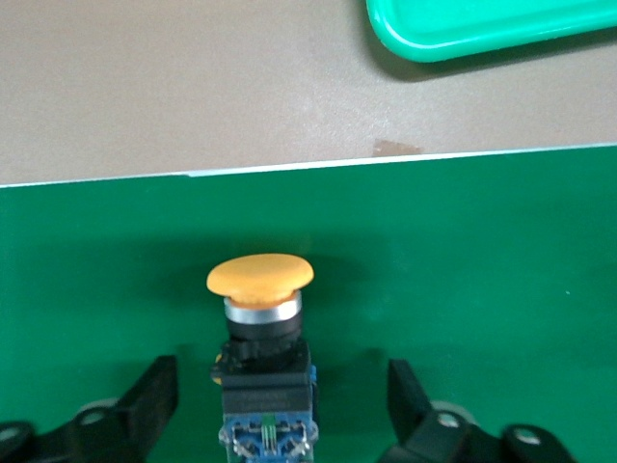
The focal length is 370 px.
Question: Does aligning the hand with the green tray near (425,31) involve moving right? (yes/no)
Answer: yes

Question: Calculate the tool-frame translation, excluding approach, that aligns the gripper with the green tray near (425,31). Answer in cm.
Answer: right 7.6 cm, up 16.7 cm

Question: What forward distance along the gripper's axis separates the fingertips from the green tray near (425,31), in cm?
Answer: 6.3 cm

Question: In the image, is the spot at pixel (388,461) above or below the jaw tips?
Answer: below

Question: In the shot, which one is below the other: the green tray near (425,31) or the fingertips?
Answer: the fingertips

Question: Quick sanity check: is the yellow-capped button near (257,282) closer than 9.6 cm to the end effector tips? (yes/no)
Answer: yes

